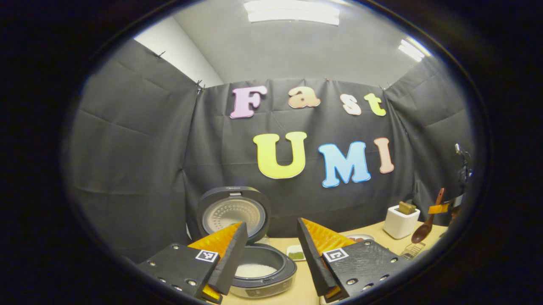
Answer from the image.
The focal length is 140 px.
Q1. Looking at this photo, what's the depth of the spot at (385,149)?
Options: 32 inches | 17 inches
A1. 32 inches

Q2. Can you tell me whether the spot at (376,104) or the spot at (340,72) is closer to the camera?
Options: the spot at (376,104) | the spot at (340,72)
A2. the spot at (376,104)

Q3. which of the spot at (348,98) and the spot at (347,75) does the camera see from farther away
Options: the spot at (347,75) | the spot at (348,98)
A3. the spot at (347,75)

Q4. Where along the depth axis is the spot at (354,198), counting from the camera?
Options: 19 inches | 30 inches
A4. 30 inches

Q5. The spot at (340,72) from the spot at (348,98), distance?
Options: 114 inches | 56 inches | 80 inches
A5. 80 inches

